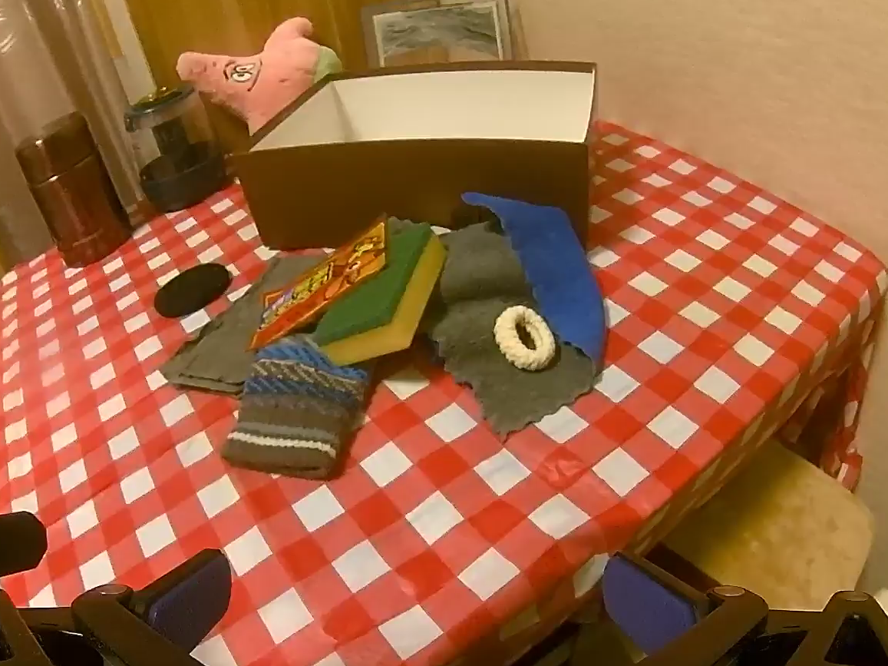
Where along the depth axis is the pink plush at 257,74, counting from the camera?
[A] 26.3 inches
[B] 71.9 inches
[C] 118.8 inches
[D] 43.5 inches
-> A
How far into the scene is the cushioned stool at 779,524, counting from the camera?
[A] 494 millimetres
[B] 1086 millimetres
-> A
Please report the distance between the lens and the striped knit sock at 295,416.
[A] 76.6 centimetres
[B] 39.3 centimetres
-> B
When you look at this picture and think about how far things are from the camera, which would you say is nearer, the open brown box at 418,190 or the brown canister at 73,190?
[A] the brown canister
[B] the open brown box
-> B
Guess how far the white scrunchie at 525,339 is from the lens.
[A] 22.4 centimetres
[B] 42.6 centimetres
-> B
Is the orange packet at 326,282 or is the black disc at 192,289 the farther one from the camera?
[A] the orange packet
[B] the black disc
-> B
